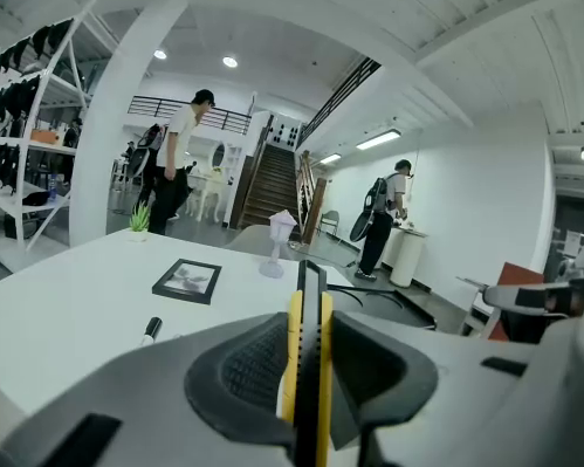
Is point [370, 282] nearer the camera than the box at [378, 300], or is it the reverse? I'd say the box at [378, 300].
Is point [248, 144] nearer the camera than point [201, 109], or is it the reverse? I'd say point [201, 109].
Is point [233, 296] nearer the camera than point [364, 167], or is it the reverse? I'd say point [233, 296].
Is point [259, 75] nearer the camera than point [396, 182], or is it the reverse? I'd say point [396, 182].
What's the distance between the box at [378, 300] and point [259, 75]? Approximately 8.29 metres.
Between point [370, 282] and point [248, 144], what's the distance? The distance is about 2.94 metres.
